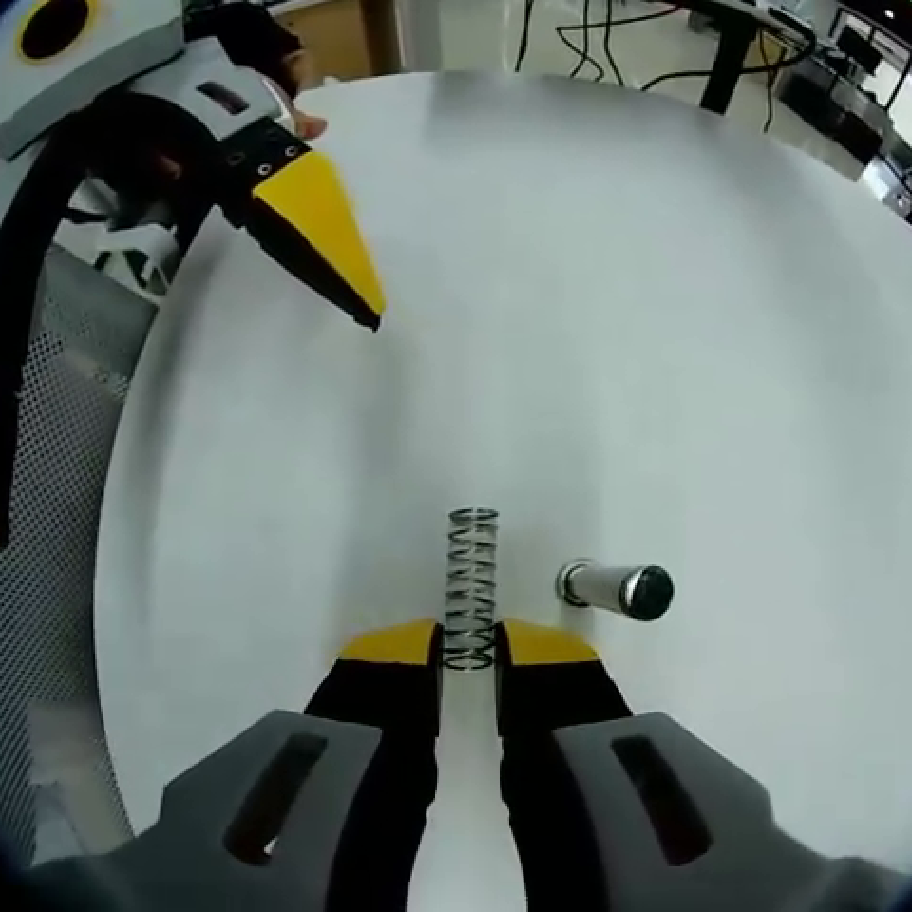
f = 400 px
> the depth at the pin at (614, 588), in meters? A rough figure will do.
Approx. 0.08 meters
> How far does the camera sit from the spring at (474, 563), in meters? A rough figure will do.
Approx. 0.13 meters
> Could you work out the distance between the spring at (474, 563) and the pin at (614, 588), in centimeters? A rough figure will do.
Approx. 5 centimeters
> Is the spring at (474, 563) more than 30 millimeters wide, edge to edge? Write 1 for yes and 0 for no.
0
